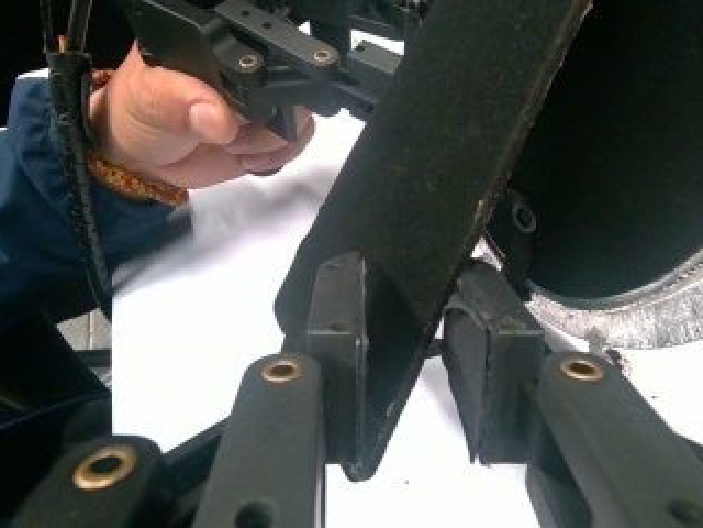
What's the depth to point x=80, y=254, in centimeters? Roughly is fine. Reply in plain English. From the lens, point x=80, y=254 is about 31 centimeters away.
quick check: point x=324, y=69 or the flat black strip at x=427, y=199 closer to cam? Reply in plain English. Of point x=324, y=69 and the flat black strip at x=427, y=199, the camera is closer to the flat black strip at x=427, y=199.
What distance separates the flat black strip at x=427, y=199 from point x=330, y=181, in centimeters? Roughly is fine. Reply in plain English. Measured point to point, the flat black strip at x=427, y=199 and point x=330, y=181 are 19 centimeters apart.
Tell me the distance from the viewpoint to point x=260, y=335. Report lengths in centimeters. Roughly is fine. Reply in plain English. The camera depth at point x=260, y=335 is 22 centimeters.
